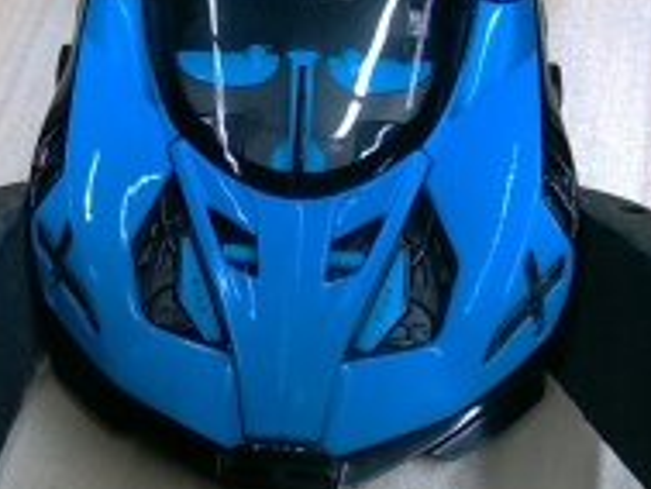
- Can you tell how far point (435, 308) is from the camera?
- 8.1 centimeters
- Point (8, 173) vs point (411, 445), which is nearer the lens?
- point (411, 445)
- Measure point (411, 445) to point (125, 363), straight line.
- 3.1 centimeters
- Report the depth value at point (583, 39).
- 13.1 centimeters
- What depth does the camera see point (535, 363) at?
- 8.6 centimeters
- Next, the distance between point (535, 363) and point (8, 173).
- 8.3 centimeters
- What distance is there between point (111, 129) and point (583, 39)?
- 8.6 centimeters
